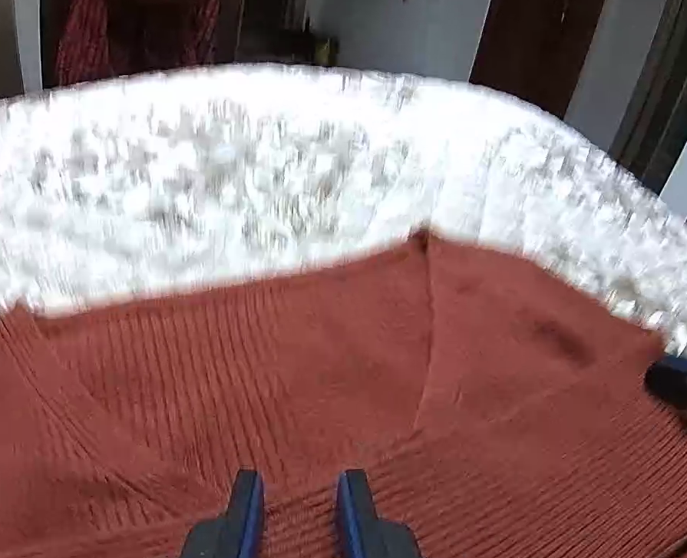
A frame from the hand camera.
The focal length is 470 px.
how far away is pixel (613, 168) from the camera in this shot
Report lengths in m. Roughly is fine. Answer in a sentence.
Pixel (613, 168) sits about 0.5 m away.
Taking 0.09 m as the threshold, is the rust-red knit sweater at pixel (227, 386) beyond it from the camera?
yes
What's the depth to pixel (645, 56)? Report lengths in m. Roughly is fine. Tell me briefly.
Approximately 2.1 m.
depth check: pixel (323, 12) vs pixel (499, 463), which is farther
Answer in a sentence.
It's pixel (323, 12).
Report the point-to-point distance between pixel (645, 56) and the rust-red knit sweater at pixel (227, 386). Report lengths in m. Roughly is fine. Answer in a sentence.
It's about 3.1 m.
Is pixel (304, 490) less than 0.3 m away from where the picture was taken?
yes
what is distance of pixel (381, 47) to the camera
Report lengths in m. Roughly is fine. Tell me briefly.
Roughly 2.6 m from the viewpoint.
